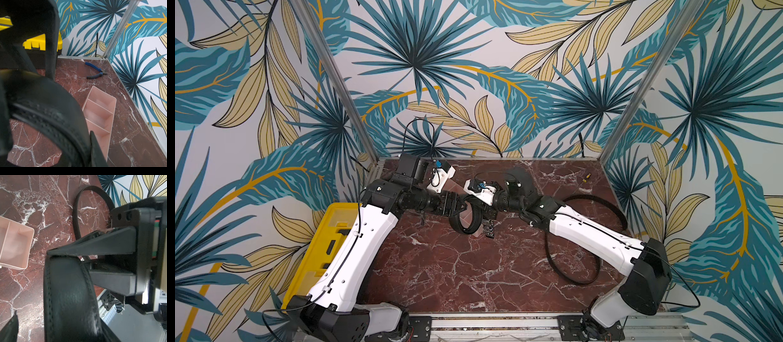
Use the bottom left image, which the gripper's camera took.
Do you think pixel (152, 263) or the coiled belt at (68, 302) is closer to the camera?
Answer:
coiled belt at (68, 302)
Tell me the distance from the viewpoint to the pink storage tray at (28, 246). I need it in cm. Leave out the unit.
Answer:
34.0
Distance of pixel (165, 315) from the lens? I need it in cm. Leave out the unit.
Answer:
88.9
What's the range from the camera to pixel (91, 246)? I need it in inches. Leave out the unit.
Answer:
4.2
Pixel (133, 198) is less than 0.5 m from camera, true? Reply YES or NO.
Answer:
NO
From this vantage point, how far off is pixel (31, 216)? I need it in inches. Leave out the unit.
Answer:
14.9
